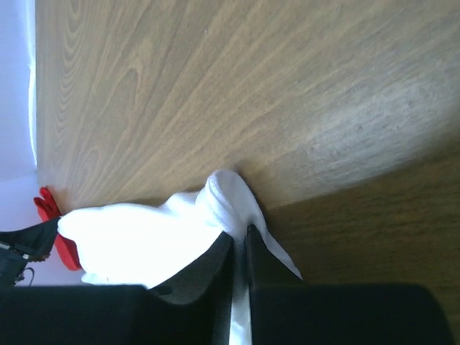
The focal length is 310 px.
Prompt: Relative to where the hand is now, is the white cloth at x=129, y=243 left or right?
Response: left

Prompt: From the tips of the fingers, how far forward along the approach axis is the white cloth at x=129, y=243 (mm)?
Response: about 75mm

